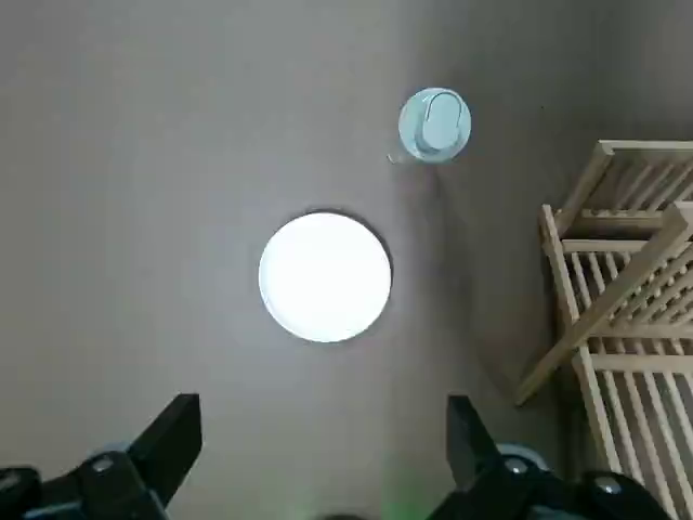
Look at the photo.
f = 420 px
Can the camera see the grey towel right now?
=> No.
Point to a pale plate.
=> (327, 275)
